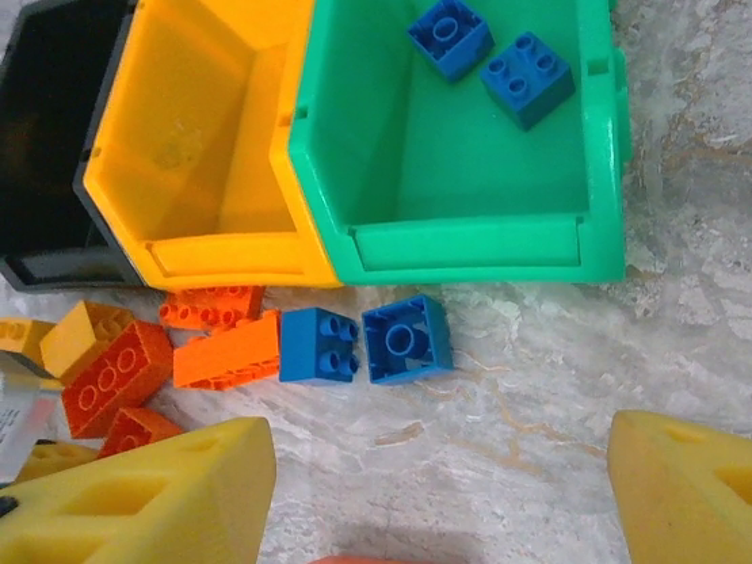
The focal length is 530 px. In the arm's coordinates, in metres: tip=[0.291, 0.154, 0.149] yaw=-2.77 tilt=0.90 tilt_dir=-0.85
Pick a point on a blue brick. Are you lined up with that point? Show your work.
Blue brick: pixel (529, 79)
Going straight down, the gripper lands at: (578, 445)
Gap right in the image: about 0.001 m
Gap up in the image: about 0.156 m
Image right, in the arm's axes = (cos(yaw), sin(yaw)) = (cos(-2.77), sin(-2.77)) = (-0.932, -0.363)
Image up, in the arm's axes = (-sin(yaw), cos(yaw)) = (0.363, -0.932)
Move = gap right * image right + gap up * image up = 0.001 * (-0.932, -0.363) + 0.156 * (0.363, -0.932) = (0.056, -0.146) m
Target = tip + move = (0.291, 0.154) + (0.056, -0.146) = (0.347, 0.008) m
Distance to move = sqrt(0.056^2 + (-0.146)^2) = 0.156 m
Lined up (within 0.02 m)? 0.156 >= 0.02, so no
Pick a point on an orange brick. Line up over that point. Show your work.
Orange brick: pixel (226, 359)
Going straight down, the gripper lands at: (578, 445)
Gap right in the image: about -0.152 m
Gap up in the image: about 0.041 m
Image right, in the arm's axes = (cos(yaw), sin(yaw)) = (cos(-2.77), sin(-2.77)) = (-0.932, -0.363)
Image up, in the arm's axes = (-sin(yaw), cos(yaw)) = (0.363, -0.932)
Move = gap right * image right + gap up * image up = -0.152 * (-0.932, -0.363) + 0.041 * (0.363, -0.932) = (0.157, 0.017) m
Target = tip + move = (0.291, 0.154) + (0.157, 0.017) = (0.448, 0.171) m
Distance to move = sqrt(0.157^2 + 0.017^2) = 0.158 m
Lined up before moving (within 0.02 m)? 0.158 >= 0.02, so no
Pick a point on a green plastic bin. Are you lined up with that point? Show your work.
Green plastic bin: pixel (428, 190)
Going straight down, the gripper lands at: (578, 445)
Gap right in the image: about -0.058 m
Gap up in the image: about 0.120 m
Image right, in the arm's axes = (cos(yaw), sin(yaw)) = (cos(-2.77), sin(-2.77)) = (-0.932, -0.363)
Image up, in the arm's axes = (-sin(yaw), cos(yaw)) = (0.363, -0.932)
Move = gap right * image right + gap up * image up = -0.058 * (-0.932, -0.363) + 0.120 * (0.363, -0.932) = (0.098, -0.091) m
Target = tip + move = (0.291, 0.154) + (0.098, -0.091) = (0.389, 0.063) m
Distance to move = sqrt(0.098^2 + (-0.091)^2) = 0.134 m
Lined up (within 0.02 m)? 0.134 >= 0.02, so no
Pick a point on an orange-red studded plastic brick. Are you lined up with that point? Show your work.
Orange-red studded plastic brick: pixel (130, 370)
Going straight down, the gripper lands at: (578, 445)
Gap right in the image: about -0.228 m
Gap up in the image: about 0.042 m
Image right, in the arm's axes = (cos(yaw), sin(yaw)) = (cos(-2.77), sin(-2.77)) = (-0.932, -0.363)
Image up, in the arm's axes = (-sin(yaw), cos(yaw)) = (0.363, -0.932)
Move = gap right * image right + gap up * image up = -0.228 * (-0.932, -0.363) + 0.042 * (0.363, -0.932) = (0.228, 0.044) m
Target = tip + move = (0.291, 0.154) + (0.228, 0.044) = (0.519, 0.198) m
Distance to move = sqrt(0.228^2 + 0.044^2) = 0.232 m
Lined up (within 0.02 m)? 0.232 >= 0.02, so no
